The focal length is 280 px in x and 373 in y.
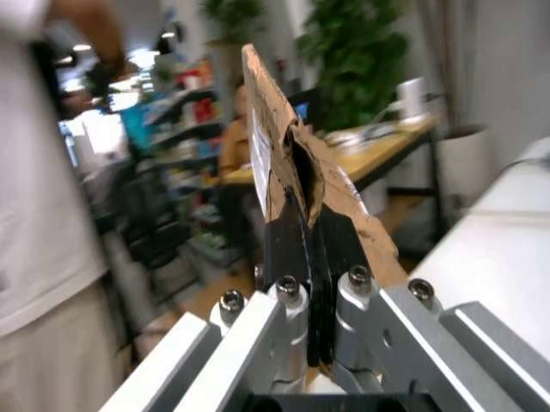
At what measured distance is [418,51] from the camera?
237.2cm

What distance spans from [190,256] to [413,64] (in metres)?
2.578

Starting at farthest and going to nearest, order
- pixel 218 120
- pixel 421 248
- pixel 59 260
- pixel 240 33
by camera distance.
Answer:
pixel 240 33
pixel 218 120
pixel 421 248
pixel 59 260

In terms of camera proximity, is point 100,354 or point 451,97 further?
point 451,97

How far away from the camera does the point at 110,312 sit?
0.717 metres

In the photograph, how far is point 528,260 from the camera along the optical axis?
0.356 m

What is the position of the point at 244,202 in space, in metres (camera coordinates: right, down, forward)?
(-0.188, -0.028, 1.782)

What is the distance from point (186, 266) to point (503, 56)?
303.4cm

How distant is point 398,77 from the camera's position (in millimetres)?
2394

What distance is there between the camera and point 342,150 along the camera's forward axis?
132.0cm

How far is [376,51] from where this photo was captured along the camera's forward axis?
2298 millimetres

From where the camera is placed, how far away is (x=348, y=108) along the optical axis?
2.358 metres

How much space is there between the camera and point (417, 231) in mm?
1901

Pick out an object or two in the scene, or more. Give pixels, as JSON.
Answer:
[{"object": "brown bag", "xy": [292, 172]}]

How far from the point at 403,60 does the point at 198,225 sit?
92.01 inches

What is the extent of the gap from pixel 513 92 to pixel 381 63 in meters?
0.927

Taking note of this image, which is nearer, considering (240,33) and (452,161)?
(452,161)

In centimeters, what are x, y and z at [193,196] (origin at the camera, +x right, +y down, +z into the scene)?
(-87.4, -9.0, 302.5)
